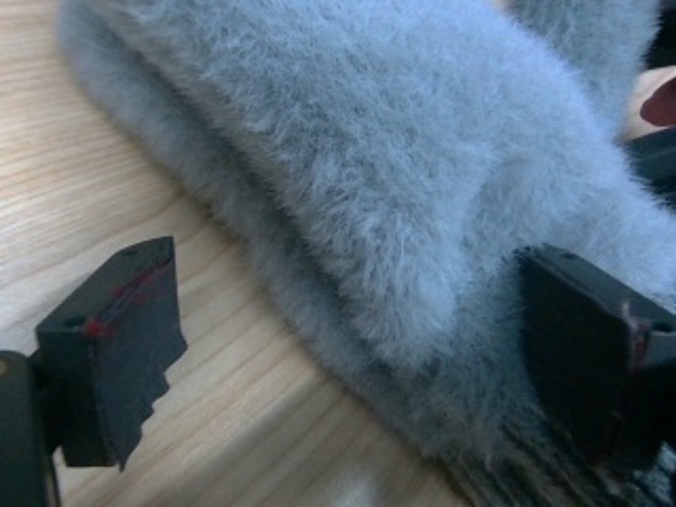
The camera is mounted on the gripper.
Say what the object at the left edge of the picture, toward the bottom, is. It is a black gripper jaw with a jagged edge and some red marks.
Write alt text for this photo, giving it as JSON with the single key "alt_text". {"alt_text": "Close-up of a fuzzy grey-blue item on a light wooden surface, with dark gripper jaws on either side."}
Which is closer to where the photo was taken from, the point at (161, 208) or the point seen at (358, 167)? Closer: the point seen at (358, 167)
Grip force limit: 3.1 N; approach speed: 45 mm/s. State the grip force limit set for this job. 3.1 N
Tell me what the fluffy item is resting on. The fluffy item is resting on a light wooden surface.
